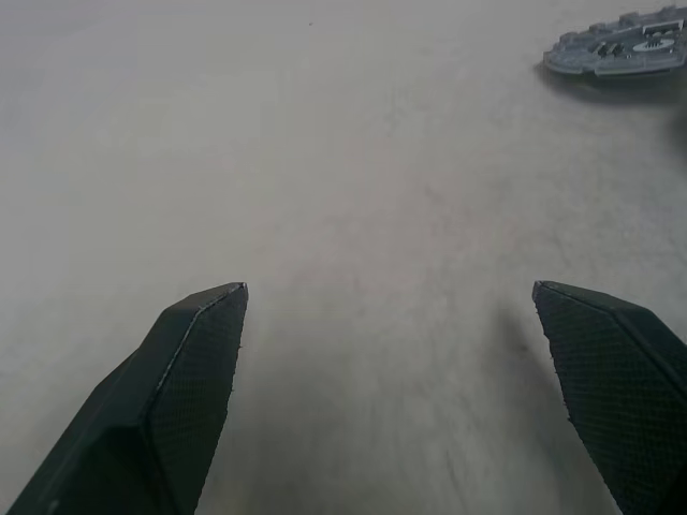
Which one is less deep in the scene, the lid at (628, 52) or pixel (273, 400)? That's pixel (273, 400).
Camera-to-pixel (655, 475) range (m)? Around 0.062 meters.
Depth check: is pixel (233, 351) in front of pixel (186, 481) from the camera's point of view? No
Under 0.3 meters from the camera, pixel (291, 227)? Yes
